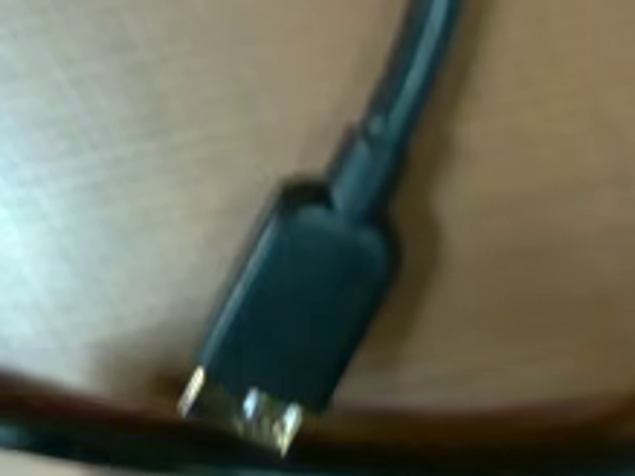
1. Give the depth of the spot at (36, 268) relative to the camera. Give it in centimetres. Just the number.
11.1
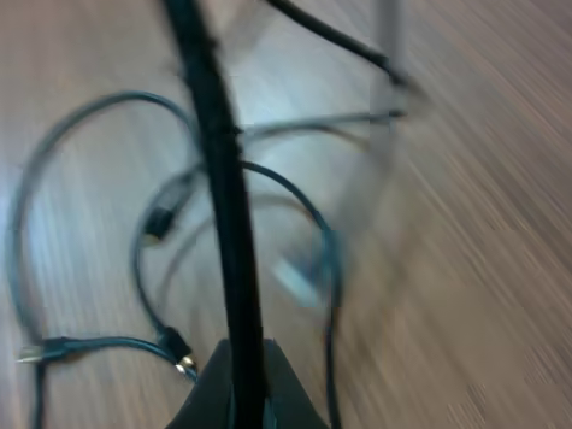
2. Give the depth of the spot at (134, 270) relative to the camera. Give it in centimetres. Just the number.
28.2
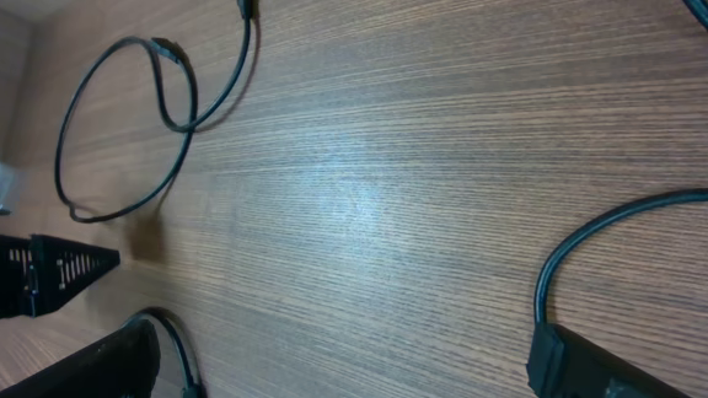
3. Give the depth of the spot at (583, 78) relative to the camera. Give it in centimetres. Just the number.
19.9
